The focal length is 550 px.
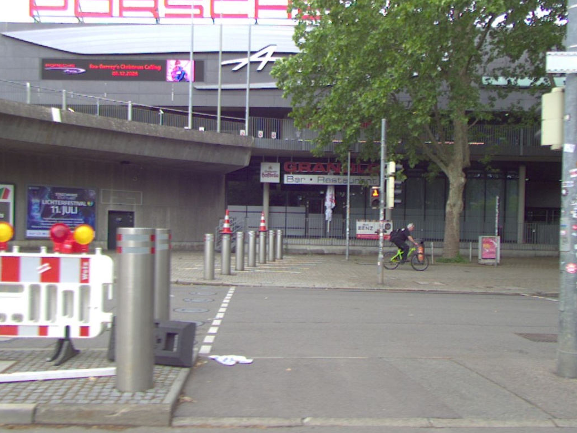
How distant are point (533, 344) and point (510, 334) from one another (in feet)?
2.27

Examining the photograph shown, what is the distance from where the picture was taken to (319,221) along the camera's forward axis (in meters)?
35.1

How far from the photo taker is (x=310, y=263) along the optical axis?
67.9 feet

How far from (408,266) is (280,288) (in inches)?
342

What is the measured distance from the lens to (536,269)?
805 inches

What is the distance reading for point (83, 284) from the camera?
548cm

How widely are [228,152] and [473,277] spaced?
613 inches

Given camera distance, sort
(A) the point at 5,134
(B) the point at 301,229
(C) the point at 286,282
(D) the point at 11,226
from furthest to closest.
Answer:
1. (B) the point at 301,229
2. (D) the point at 11,226
3. (A) the point at 5,134
4. (C) the point at 286,282

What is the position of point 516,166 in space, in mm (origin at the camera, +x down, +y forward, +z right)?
(-2863, 34561, 13740)

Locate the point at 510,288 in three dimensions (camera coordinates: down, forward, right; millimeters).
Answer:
(1928, 15590, 6088)

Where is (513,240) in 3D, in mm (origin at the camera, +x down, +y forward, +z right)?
(1285, 31371, 12392)

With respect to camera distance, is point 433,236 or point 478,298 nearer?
point 478,298

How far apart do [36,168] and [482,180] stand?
1050 inches

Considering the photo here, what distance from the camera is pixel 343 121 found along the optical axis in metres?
26.1

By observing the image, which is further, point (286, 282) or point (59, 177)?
point (59, 177)

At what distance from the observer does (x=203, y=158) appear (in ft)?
97.2

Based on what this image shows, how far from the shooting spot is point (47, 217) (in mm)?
27809

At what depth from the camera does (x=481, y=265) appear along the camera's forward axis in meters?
21.9

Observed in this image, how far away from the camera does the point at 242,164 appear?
3479 cm

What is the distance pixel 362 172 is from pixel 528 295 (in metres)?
19.7

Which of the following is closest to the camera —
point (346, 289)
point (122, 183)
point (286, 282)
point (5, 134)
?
point (346, 289)

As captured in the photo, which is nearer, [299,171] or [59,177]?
[59,177]

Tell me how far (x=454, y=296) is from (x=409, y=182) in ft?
78.1
